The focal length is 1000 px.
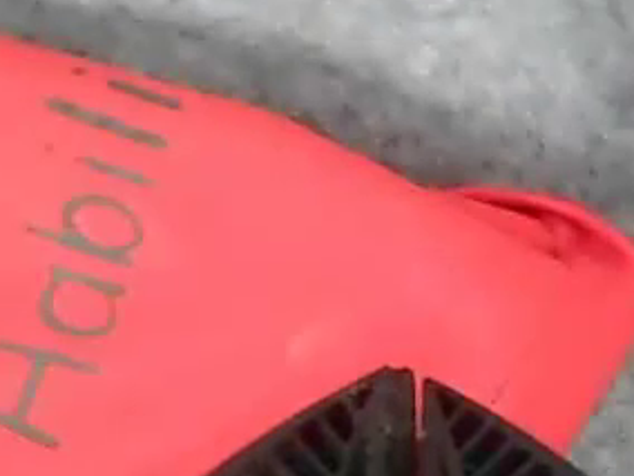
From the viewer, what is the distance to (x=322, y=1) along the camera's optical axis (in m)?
0.160

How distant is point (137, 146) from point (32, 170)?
0.017 m

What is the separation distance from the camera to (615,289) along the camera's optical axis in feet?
0.496

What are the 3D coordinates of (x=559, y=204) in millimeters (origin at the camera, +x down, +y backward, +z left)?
(-5, -149, -36)

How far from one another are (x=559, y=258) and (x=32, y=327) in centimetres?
8.2

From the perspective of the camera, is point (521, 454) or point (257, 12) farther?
point (257, 12)

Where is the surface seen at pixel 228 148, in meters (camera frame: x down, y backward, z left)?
(-0.013, -0.151, 0.013)

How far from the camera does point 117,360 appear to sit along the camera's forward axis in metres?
0.160

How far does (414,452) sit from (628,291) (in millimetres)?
49

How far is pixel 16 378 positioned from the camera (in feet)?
0.542

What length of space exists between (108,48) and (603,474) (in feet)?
0.375

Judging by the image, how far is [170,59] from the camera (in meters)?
0.166

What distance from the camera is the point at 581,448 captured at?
0.181 meters

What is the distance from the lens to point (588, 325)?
0.152m

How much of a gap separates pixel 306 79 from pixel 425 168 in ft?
0.079

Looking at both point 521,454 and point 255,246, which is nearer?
point 521,454

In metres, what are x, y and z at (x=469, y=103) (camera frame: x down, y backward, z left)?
(-0.022, -0.162, -0.025)

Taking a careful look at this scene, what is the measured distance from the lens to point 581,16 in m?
0.155

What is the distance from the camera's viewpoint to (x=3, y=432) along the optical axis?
16.4 centimetres

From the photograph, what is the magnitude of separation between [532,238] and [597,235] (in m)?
0.010
